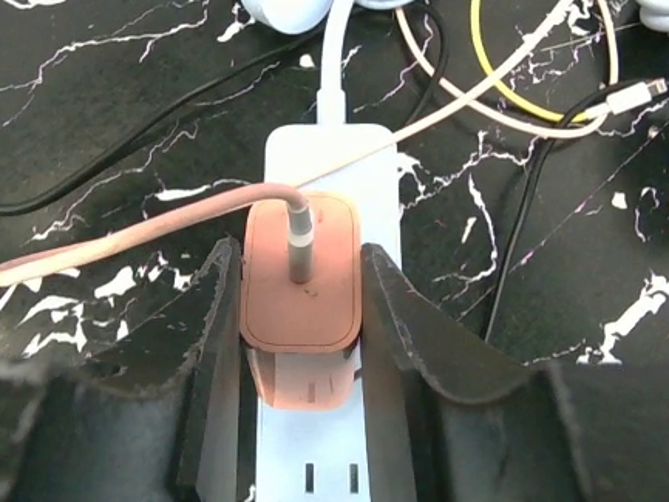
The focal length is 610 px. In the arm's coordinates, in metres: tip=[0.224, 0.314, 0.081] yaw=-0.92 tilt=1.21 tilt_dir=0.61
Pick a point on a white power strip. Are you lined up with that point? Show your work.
White power strip: at (311, 474)
Spot straight below the gripper: (304, 258)
Gap right in the image ~ 0.006 m
Gap up in the image ~ -0.053 m
Image right, in the arm's axes = (cos(yaw), sin(yaw)) = (cos(-0.92), sin(-0.92)) = (0.606, -0.796)
Image up, in the arm's axes = (-sin(yaw), cos(yaw)) = (0.796, 0.606)
Move = gap right * image right + gap up * image up = 0.006 * (0.606, -0.796) + (-0.053) * (0.796, 0.606) = (-0.039, -0.037) m
Target = tip + move = (0.224, 0.314) + (-0.039, -0.037) = (0.185, 0.277) m
Distance to move = sqrt((-0.039)**2 + (-0.037)**2) = 0.054 m
Lined up (within 0.02 m)? 0.054 >= 0.02, so no
